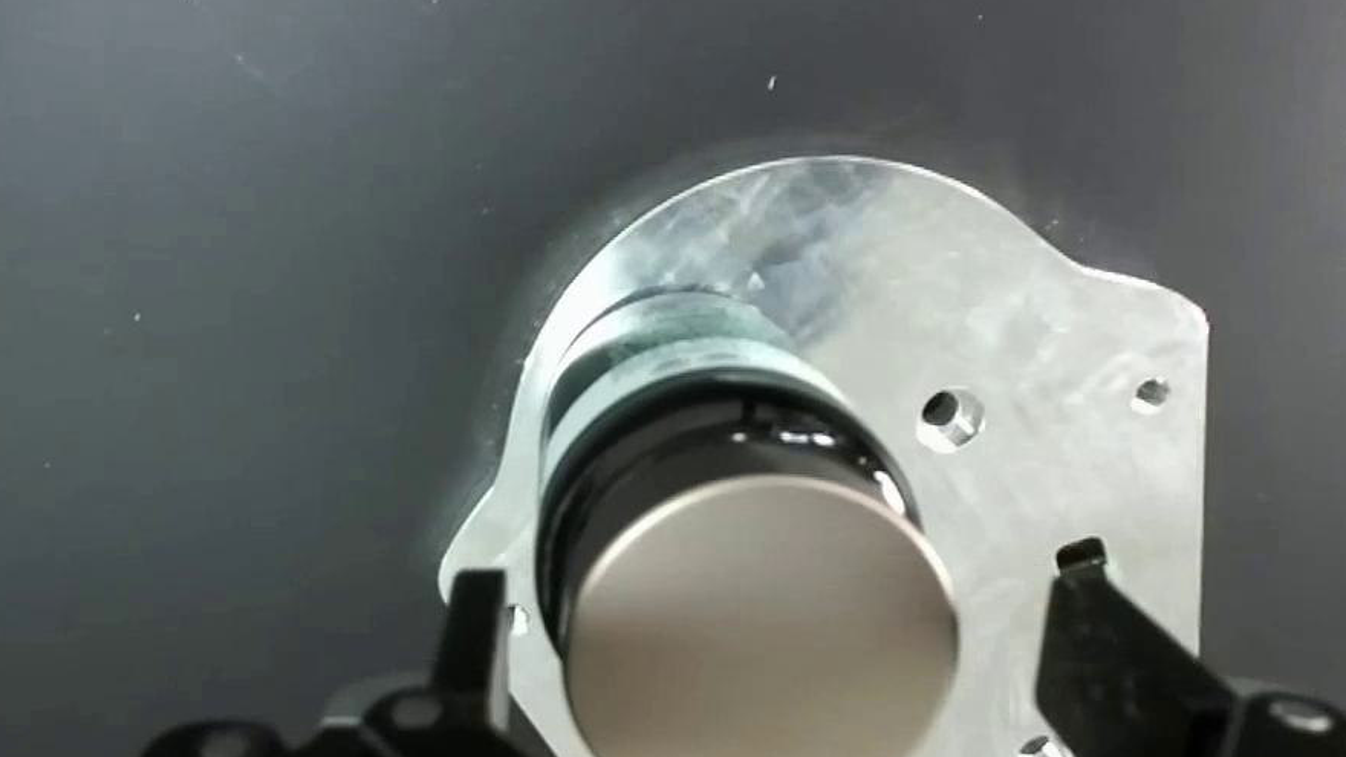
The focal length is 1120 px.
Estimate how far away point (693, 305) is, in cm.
23.2
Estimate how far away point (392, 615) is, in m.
0.303
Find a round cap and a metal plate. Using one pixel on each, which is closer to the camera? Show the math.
Round cap: at (762, 624), depth ≈ 14.9 cm
Metal plate: at (918, 291), depth ≈ 25.3 cm
Comparison: 14.9 < 25.3
Closer to the camera: round cap
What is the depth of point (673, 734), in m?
0.154
